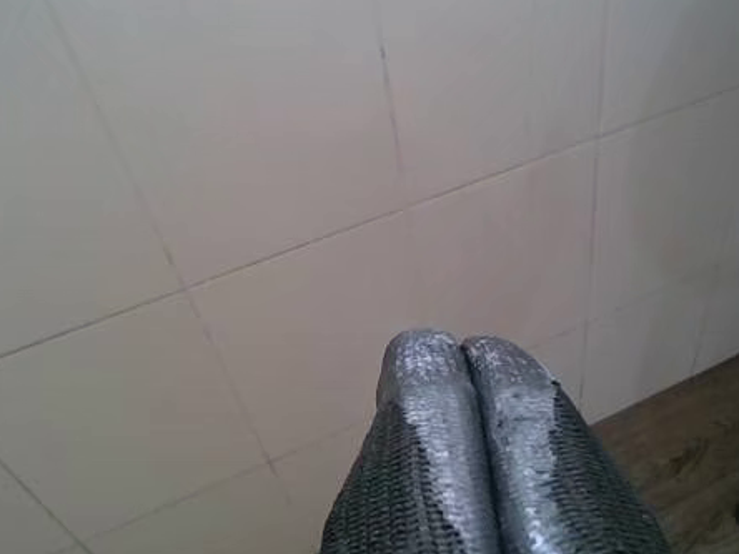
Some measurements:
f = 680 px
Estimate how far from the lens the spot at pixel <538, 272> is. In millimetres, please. 685 mm
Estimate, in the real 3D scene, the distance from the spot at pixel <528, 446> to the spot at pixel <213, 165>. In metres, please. 0.451 m
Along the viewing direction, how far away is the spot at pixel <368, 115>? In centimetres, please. 50.9 cm
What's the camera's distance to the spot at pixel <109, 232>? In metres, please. 0.487 m
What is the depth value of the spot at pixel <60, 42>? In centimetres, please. 40.7 cm
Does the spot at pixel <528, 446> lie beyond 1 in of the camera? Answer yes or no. yes
